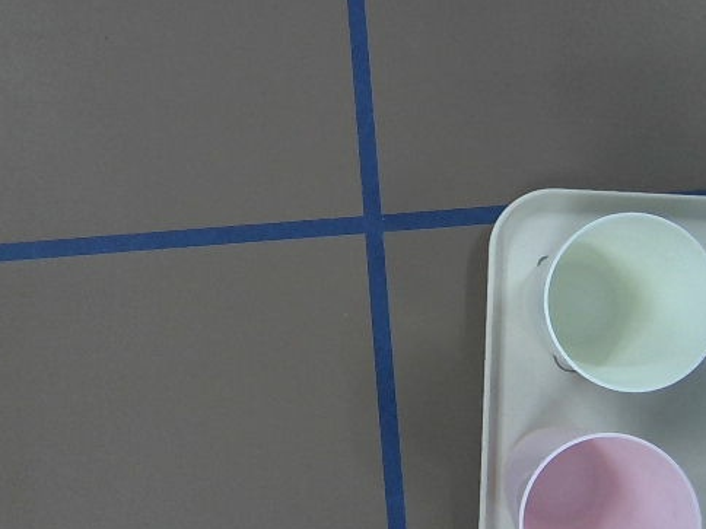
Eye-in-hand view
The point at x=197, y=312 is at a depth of 373 millimeters.
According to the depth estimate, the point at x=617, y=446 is 314 millimeters from the camera.
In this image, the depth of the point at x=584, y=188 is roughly 375 millimeters.
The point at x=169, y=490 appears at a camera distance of 366 millimeters.
